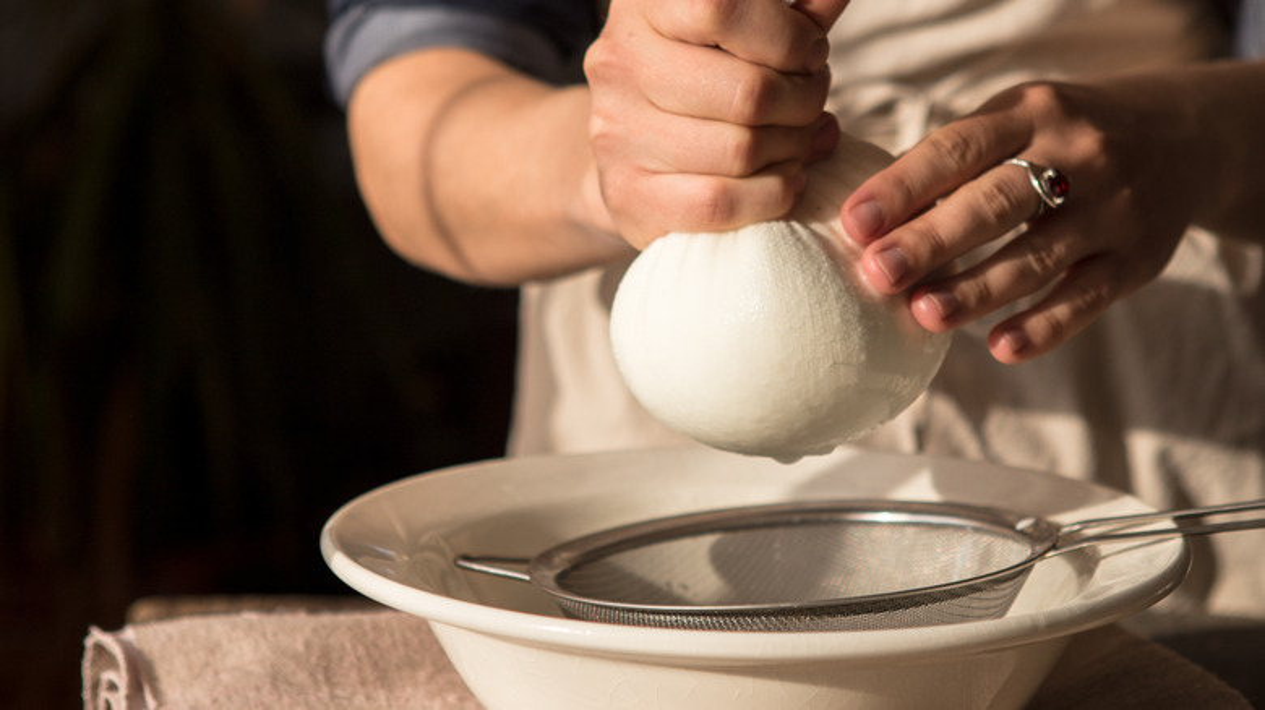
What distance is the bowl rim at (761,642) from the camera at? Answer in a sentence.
The image puts the bowl rim at (761,642) at a depth of 61.6 cm.
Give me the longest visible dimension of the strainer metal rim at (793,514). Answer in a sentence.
In the real world, the longest dimension of the strainer metal rim at (793,514) is about 23.0 cm.
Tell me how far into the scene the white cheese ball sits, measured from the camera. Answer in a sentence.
The z-distance from the camera to the white cheese ball is 69.1 cm.
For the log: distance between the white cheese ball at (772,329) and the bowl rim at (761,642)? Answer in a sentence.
The straight-line distance between the white cheese ball at (772,329) and the bowl rim at (761,642) is 13.0 cm.
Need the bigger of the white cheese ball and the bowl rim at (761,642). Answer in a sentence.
If the white cheese ball and the bowl rim at (761,642) were placed side by side, the bigger would be the bowl rim.
